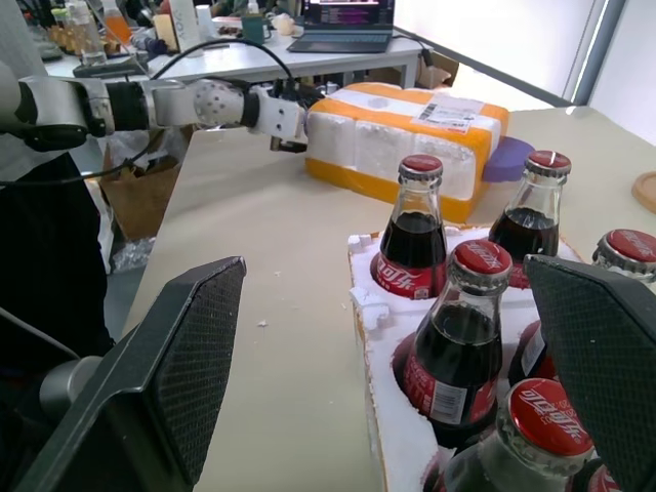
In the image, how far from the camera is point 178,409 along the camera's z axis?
0.211 feet

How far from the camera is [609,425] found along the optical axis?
0.069 metres

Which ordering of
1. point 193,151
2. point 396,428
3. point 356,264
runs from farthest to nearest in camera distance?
1. point 193,151
2. point 356,264
3. point 396,428

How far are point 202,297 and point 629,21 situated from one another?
1.199 m

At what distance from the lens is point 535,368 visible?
230 millimetres

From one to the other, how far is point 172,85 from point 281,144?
15.9 cm

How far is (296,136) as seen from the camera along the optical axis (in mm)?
557

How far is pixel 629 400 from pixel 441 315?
0.137 m

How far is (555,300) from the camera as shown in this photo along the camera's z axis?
90 mm

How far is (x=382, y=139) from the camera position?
520 mm

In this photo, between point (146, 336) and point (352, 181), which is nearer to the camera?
point (146, 336)

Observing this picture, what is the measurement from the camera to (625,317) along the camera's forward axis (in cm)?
6.6

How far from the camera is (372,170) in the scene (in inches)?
21.64

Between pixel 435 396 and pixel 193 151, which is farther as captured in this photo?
pixel 193 151

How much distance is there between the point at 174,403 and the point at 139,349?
1.0cm

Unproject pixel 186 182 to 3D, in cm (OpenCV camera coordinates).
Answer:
(-21.3, -9.7, 62.9)

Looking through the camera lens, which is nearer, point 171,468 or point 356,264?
point 171,468

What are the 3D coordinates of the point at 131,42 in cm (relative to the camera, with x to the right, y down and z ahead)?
(-69.1, -73.3, 144.8)

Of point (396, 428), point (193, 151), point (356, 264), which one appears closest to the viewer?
point (396, 428)

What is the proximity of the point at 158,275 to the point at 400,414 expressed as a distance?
339 millimetres

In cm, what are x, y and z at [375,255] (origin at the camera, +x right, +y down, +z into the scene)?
(4.0, 0.8, 31.0)

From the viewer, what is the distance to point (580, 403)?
0.078 metres
